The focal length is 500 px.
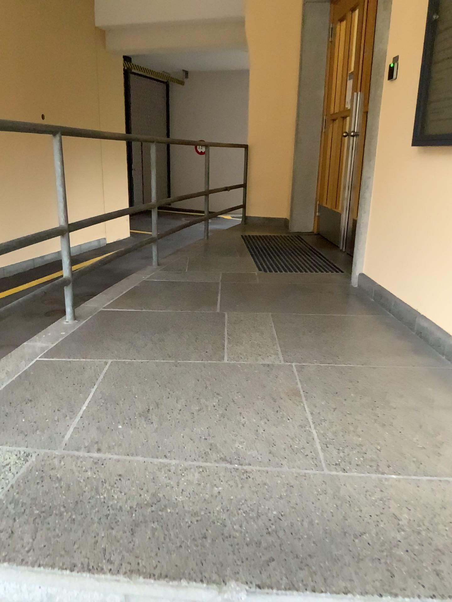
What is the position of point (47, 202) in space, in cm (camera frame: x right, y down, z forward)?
(-79, -41, 221)

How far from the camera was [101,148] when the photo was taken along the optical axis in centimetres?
291

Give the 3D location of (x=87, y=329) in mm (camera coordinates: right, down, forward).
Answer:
(-662, 167, 2402)

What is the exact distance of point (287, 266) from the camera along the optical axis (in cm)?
385

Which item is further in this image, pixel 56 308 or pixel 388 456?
pixel 56 308

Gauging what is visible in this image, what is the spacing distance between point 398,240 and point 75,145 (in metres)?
1.78

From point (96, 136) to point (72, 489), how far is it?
1972 millimetres

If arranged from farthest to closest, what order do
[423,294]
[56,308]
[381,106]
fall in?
[381,106] > [423,294] > [56,308]

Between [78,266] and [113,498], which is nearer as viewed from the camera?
[113,498]

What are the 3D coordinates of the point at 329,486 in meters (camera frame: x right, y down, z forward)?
(0.27, 0.50, 1.30)

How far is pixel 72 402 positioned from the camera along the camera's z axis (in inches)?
67.6

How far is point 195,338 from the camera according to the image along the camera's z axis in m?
2.32

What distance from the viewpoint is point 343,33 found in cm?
436

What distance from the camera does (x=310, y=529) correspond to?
3.79 feet

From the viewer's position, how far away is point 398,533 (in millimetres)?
1146

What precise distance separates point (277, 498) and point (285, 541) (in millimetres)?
143

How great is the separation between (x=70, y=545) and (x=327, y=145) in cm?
439

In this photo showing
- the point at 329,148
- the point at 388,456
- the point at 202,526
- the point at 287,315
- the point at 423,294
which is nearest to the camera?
the point at 202,526

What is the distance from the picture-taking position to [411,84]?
8.44 feet

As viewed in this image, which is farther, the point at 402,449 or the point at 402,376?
the point at 402,376

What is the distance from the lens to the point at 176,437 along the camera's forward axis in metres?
1.52

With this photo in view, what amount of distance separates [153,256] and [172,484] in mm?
2462

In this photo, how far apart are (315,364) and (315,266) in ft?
6.29
